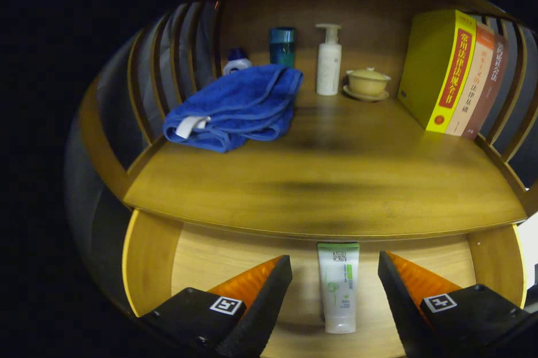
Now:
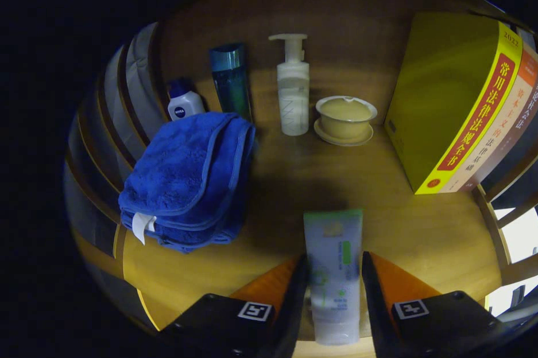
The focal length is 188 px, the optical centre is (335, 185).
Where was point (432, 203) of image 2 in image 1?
[440, 138]
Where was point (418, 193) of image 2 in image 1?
[428, 129]
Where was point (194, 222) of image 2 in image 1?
[252, 113]
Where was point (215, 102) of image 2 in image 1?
hidden
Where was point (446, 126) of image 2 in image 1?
[438, 75]
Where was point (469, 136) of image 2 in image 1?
[455, 79]
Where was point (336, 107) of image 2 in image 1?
[361, 73]
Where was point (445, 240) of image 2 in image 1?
[457, 161]
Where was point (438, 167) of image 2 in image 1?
[439, 103]
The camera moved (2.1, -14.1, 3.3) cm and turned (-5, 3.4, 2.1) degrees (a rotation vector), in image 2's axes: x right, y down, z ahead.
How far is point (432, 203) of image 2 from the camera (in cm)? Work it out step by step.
Match in image 1: (440, 138)
Lens distortion: too large to triangulate
Depth by eye ≈ 22.4 cm
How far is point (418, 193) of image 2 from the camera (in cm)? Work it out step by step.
Match in image 1: (428, 129)
Lens distortion: too large to triangulate
Depth by eye ≈ 22.9 cm
